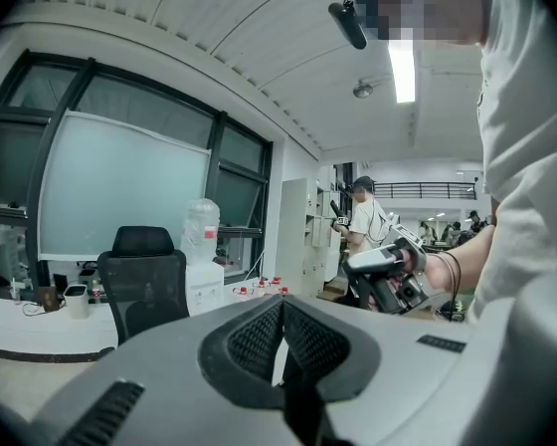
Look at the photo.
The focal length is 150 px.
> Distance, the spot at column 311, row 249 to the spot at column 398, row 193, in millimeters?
7095 mm
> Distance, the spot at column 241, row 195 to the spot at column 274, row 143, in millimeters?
1078 mm
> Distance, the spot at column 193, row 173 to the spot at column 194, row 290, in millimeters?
1253 mm
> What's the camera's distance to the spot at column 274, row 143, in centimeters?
234.7 cm
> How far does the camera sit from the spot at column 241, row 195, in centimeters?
207.2 cm
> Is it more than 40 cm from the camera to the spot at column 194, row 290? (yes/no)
Yes
